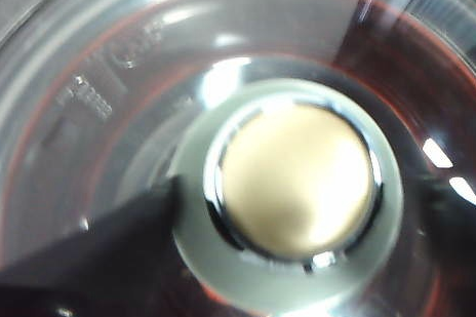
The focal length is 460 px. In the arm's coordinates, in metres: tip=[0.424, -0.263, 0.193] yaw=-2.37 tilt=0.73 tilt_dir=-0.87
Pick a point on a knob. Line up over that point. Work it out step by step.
Knob: at (292, 192)
Where the gripper would land: (299, 189)
Error right in the picture ≈ -0.003 m
Error up in the picture ≈ -0.003 m
Picture right, in the arm's axes = (cos(yaw), sin(yaw)) = (cos(-2.37), sin(-2.37)) = (-0.717, -0.697)
Picture up, in the arm's axes = (-sin(yaw), cos(yaw)) = (0.697, -0.717)
Move = error right · picture right + error up · picture up = -0.003 · (-0.717, -0.697) + (-0.003) · (0.697, -0.717) = (0.000, 0.004) m
Goal = tip + move = (0.424, -0.263) + (0.000, 0.004) = (0.424, -0.259) m
Distance to move = √(0.000² + 0.004²) = 0.004 m
Lined up already (within 0.02 m)? 0.004 < 0.02, so yes
